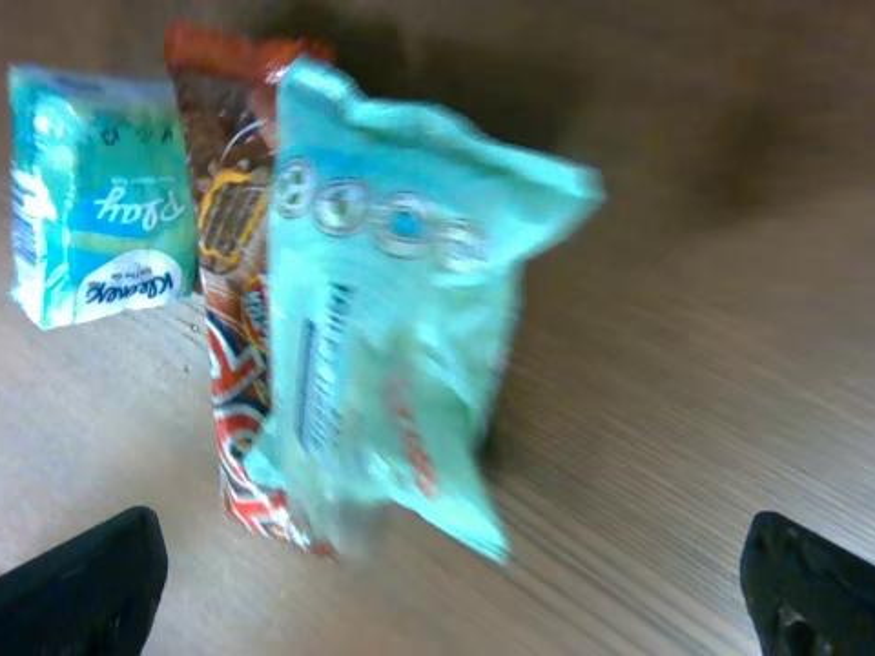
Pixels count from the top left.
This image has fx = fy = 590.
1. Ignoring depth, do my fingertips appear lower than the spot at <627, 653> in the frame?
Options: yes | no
no
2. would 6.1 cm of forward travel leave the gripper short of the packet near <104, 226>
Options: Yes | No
Yes
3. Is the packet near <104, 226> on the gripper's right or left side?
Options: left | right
left
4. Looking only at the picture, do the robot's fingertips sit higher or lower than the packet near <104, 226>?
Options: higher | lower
lower
